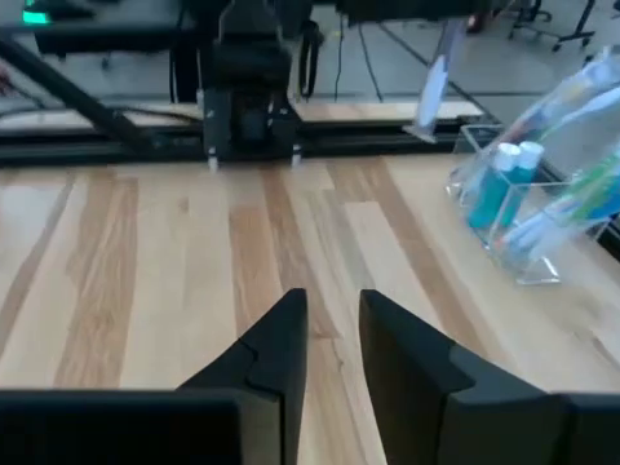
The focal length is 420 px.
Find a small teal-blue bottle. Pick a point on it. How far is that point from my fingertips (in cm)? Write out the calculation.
Where the fingertips would meet: pixel (335, 305), depth ≈ 10.9 cm
Small teal-blue bottle: pixel (497, 173), depth ≈ 42.4 cm
Ahead = object depth - fingertip depth = 42.4 - 10.9 = 31.5 cm
Right of the fingertips ≈ 19.6 cm
Down from the fingertips ≈ -7.9 cm
Distance = √(ahead² + right² + down²) = √(31.5² + 19.6² + (-7.9)²) = 37.9 cm
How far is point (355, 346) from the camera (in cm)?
34.1
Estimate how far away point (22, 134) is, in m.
0.535
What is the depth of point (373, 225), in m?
0.464
